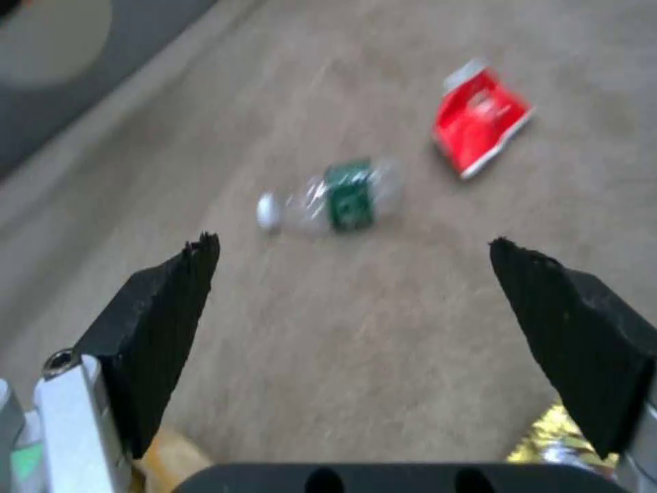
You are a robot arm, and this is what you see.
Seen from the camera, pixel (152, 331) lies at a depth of 3.1 in.
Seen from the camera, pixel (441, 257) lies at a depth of 15.0 in.
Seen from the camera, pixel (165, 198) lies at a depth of 20.2 in.
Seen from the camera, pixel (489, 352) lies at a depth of 12.6 in.
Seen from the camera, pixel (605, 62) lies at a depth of 20.3 in.
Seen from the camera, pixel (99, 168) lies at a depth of 23.0 in.
